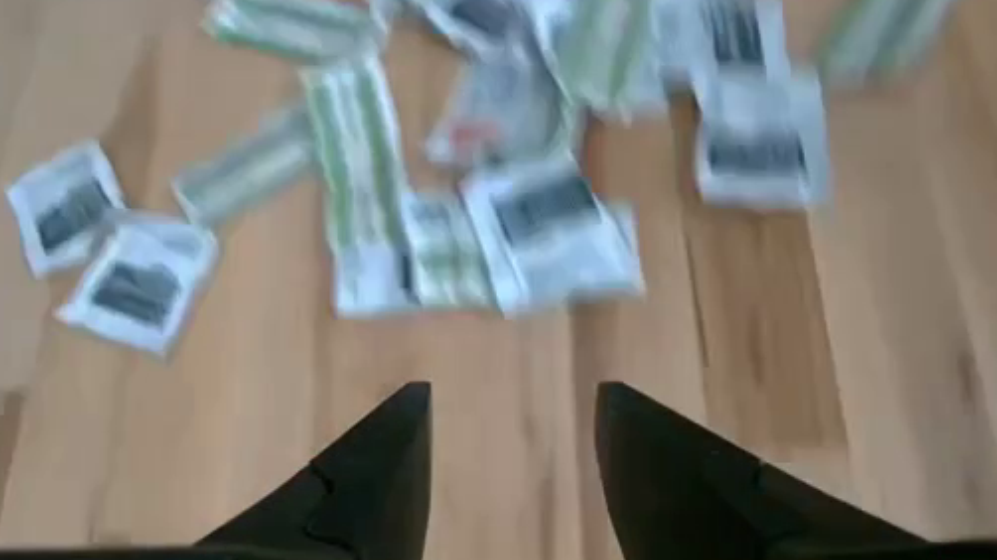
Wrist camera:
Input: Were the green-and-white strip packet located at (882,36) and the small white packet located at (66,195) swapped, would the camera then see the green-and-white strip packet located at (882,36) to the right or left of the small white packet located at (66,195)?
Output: Left.
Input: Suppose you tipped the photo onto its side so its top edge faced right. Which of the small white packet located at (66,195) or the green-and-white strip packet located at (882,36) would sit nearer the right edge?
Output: The green-and-white strip packet.
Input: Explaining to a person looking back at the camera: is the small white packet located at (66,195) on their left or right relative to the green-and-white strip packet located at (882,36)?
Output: Right.
